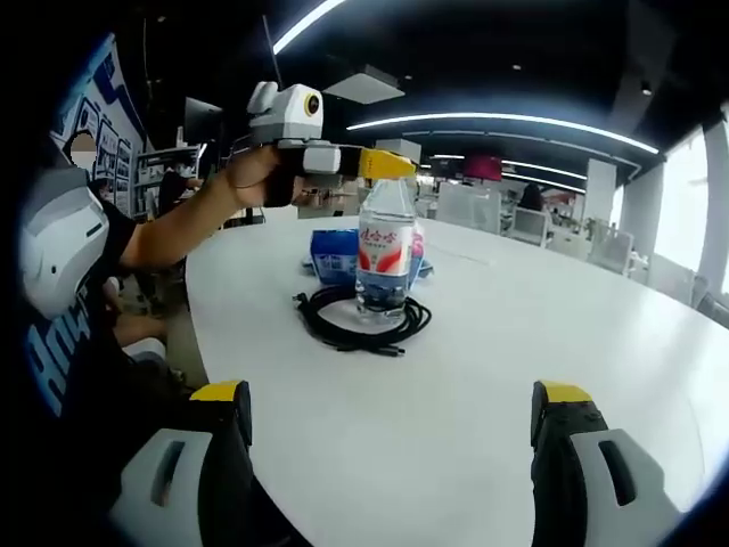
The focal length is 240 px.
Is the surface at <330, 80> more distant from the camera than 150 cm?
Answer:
yes
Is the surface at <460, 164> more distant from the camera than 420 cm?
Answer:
no
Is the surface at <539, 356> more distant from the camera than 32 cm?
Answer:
no
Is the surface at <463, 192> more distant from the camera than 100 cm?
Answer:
yes
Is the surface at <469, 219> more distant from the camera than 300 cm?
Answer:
no
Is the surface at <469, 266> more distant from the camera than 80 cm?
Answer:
no
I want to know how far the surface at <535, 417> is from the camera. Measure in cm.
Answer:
8
